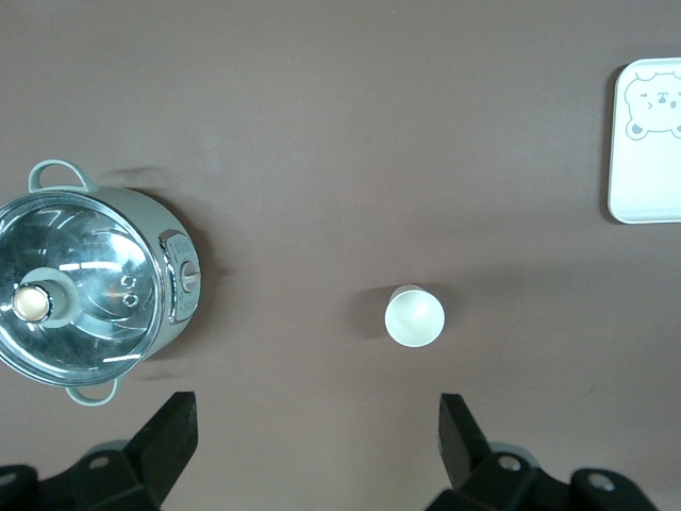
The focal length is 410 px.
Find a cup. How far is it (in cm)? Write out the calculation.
Position in the image: (415, 314)
Endpoints: (388, 304), (441, 331)
Apparent span = √((441 − 388)² + (331 − 304)²) = 59 px
Physical span ≈ 7.9 cm
Depth = focal length × physical span ÷ apparent span = 410 × 7.9 ÷ 59 = 54.9 cm
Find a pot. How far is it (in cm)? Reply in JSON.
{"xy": [100, 274], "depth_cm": 55.6}
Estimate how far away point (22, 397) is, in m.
0.660
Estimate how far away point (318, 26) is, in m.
0.564
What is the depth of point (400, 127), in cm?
58.2
